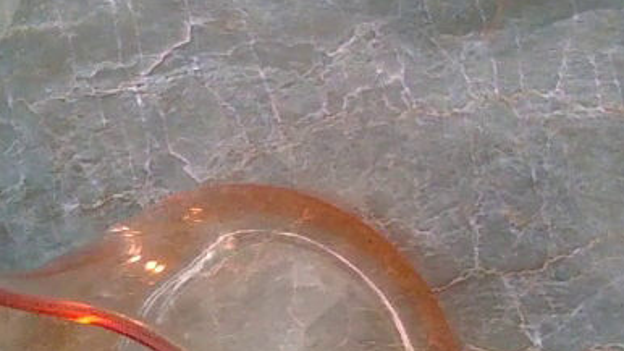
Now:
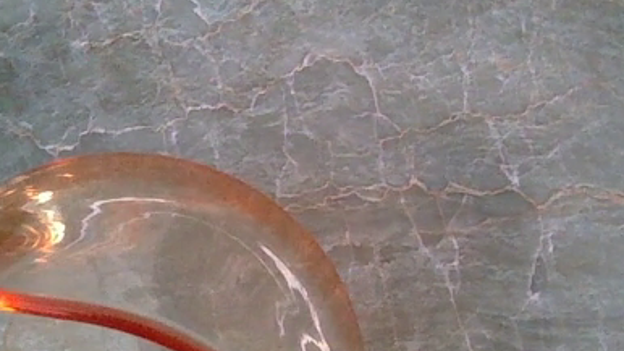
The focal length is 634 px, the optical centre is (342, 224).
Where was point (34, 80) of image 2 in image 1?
[29, 244]
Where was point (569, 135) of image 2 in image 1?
[594, 291]
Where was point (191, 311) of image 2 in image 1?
out of view
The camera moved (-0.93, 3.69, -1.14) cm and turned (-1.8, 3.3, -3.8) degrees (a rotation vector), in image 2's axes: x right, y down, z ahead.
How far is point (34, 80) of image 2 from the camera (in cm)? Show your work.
Match in image 1: (29, 244)
Lens distortion: small
Corrected for the turn = (29, 244) rotated by (1.8, -3.3, 3.8) degrees = (-18, 202)
Disparity in y = 202 − 80 = 122 px
Pixels from centre = 202 − 224 = -22 px
Depth = (focal length × move down − pixels from centre × move ahead) / disparity = (634 × 3.69 − (-22) × (-1.14)) / 122 = (2339.46 − 25.08) / 122 = 2314.38 / 122 = 19.0 cm
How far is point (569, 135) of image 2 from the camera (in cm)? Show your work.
Match in image 1: (594, 291)
Lens distortion: small
Corrected for the turn = (594, 291) rotated by (1.8, -3.3, 3.8) degrees = (548, 285)
Disparity in y = 285 − 135 = 150 px
Pixels from centre = 285 − 224 = 61 px
Depth = (focal length × move down − pixels from centre × move ahead) / disparity = (634 × 3.69 − 61 × (-1.14)) / 150 = (2339.46 − (-69.54)) / 150 = 2409 / 150 = 16.1 cm
